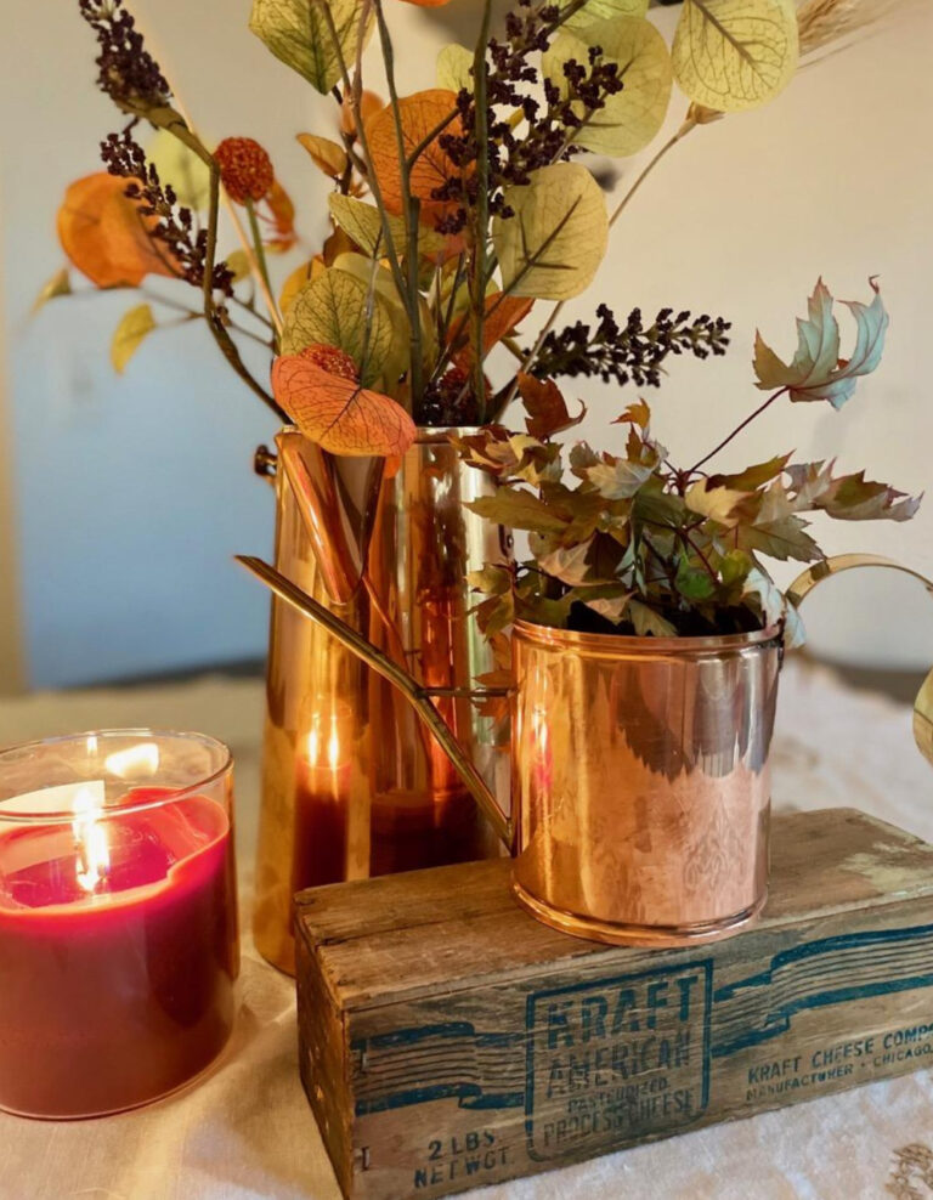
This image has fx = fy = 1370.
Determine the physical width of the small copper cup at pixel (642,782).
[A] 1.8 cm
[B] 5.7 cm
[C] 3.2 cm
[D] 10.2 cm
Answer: D
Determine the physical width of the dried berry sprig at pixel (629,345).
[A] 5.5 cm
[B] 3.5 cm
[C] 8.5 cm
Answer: B
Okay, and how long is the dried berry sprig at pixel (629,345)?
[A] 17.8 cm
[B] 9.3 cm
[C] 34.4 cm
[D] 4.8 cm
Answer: B
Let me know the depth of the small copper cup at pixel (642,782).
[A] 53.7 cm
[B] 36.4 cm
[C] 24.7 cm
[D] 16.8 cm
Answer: A
